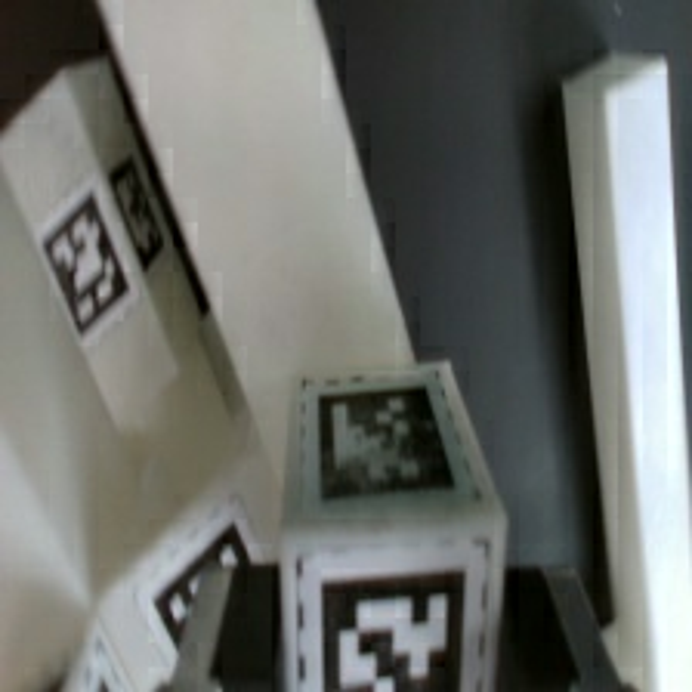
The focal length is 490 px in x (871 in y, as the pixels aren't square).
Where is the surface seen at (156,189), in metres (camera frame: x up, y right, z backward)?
(0.032, -0.072, -0.182)

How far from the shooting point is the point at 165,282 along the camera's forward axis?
0.172 m

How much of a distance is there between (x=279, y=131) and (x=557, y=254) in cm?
14.6

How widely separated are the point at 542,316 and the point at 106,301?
16.4 cm

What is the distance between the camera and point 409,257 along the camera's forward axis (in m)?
0.193

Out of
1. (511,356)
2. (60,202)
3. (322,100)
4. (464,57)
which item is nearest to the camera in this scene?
(322,100)

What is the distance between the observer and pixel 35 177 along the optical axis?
153 millimetres

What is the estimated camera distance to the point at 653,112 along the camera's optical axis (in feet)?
0.516

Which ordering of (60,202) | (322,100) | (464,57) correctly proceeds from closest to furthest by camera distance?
(322,100)
(60,202)
(464,57)

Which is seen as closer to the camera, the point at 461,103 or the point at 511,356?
the point at 461,103

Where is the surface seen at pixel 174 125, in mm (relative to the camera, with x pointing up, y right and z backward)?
(21, -31, -87)

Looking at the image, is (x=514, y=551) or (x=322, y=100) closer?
(x=322, y=100)

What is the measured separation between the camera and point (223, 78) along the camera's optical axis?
0.280 ft

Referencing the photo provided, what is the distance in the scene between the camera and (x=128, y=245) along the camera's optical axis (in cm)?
15.8

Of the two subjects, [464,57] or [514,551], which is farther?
[514,551]

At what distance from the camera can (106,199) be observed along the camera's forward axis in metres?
0.155

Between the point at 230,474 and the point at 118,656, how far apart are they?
3.3cm

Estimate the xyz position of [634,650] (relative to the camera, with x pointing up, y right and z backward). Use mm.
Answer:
(-74, 121, -208)

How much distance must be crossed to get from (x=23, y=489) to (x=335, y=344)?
6.1cm

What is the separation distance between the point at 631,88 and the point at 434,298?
3.06 inches

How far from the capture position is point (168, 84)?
8.5cm

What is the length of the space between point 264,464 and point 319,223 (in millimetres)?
30

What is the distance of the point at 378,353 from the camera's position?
94mm
